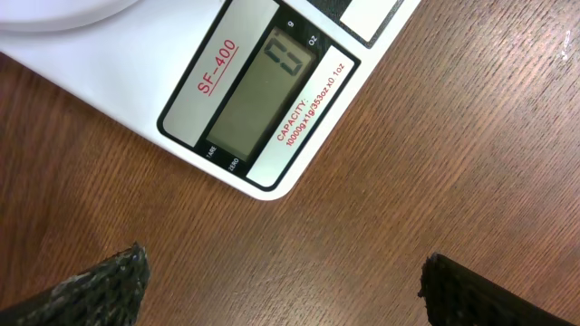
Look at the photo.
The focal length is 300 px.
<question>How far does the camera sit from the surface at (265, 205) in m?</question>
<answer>The depth is 0.149 m.</answer>
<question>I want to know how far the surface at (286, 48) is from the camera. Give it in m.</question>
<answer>Depth: 0.115 m.</answer>
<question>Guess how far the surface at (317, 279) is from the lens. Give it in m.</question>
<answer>It's about 0.159 m away.</answer>
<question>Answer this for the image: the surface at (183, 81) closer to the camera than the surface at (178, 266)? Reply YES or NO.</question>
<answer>YES</answer>
